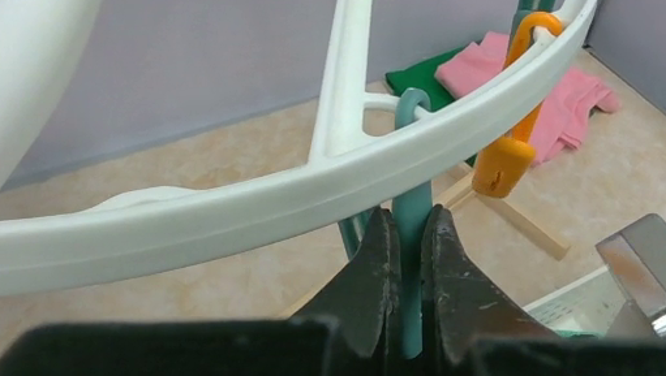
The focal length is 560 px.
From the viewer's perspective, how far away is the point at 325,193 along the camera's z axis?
106mm

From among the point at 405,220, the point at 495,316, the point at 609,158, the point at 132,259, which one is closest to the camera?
the point at 495,316

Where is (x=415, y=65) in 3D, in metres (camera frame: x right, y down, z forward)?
(0.126, -0.188, 0.847)

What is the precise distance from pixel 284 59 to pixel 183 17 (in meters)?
0.148

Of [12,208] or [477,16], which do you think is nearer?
[12,208]

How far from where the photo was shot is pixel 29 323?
58.7cm

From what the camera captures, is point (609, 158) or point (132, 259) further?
point (609, 158)

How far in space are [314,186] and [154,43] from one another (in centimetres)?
62.6

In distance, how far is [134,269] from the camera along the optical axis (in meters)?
0.100

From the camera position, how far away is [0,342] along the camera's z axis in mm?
574

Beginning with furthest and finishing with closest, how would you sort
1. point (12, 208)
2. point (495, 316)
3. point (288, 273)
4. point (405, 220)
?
1. point (12, 208)
2. point (288, 273)
3. point (405, 220)
4. point (495, 316)

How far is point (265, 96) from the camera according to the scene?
0.793 metres

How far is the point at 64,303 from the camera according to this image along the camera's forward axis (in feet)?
1.969

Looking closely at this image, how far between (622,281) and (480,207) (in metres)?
0.526

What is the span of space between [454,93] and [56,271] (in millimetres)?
732

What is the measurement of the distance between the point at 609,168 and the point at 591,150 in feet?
0.125

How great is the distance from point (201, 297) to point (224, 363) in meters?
0.593

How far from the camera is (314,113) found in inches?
31.06

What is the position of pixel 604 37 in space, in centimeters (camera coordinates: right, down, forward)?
(49.8, -27.8, 96.4)

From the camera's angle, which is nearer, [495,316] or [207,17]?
[495,316]

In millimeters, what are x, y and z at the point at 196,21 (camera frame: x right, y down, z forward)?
(-158, -196, 674)

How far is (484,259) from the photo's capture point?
0.639 meters

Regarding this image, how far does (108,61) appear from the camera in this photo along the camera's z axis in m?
0.667
